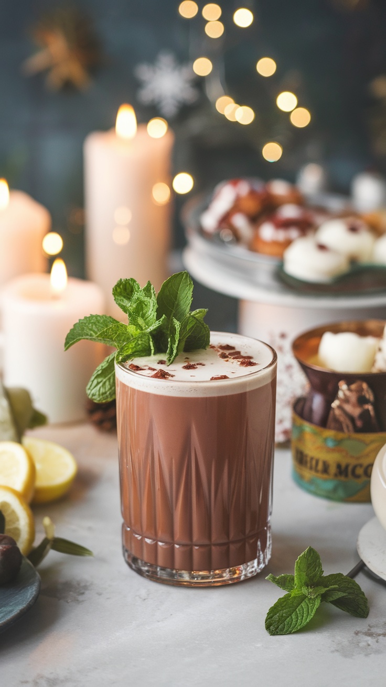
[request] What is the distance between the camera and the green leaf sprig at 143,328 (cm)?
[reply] 56.7 centimetres
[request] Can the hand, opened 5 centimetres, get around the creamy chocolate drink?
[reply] no
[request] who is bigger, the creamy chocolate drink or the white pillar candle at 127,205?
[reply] the white pillar candle
